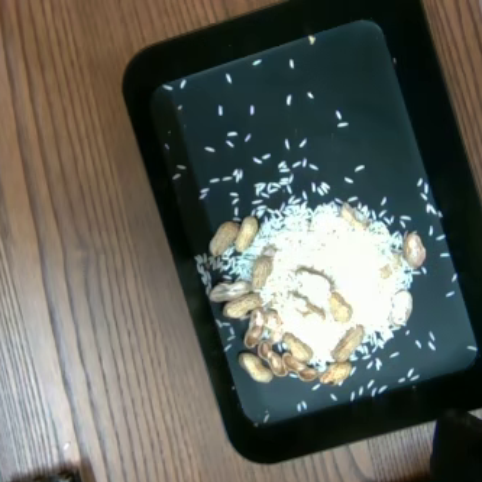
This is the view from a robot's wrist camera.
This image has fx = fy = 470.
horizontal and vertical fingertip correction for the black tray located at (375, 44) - Right by 11.1 centimeters, up by 6.5 centimeters
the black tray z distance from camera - 31.6 centimeters
